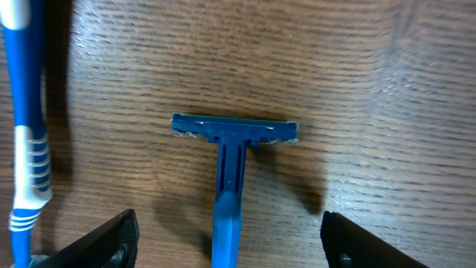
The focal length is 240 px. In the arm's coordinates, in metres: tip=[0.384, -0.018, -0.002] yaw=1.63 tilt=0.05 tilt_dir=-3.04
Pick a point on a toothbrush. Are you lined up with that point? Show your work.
Toothbrush: pixel (28, 203)
Spot straight below the gripper: (235, 221)
Offset right in the picture ~ -0.080 m
Offset up in the picture ~ 0.009 m
Picture right, in the arm's axes = (cos(yaw), sin(yaw)) = (cos(1.63), sin(1.63)) = (-0.059, 0.998)
Picture up, in the arm's axes = (-sin(yaw), cos(yaw)) = (-0.998, -0.059)
Move = offset right * picture right + offset up * picture up = -0.080 * (-0.059, 0.998) + 0.009 * (-0.998, -0.059) = (-0.004, -0.080) m
Goal = tip + move = (0.384, -0.018) + (-0.004, -0.080) = (0.380, -0.098) m
Length of the move = sqrt((-0.004)**2 + (-0.080)**2) = 0.080 m
Lined up (within 0.02 m)? 0.080 >= 0.02, so no
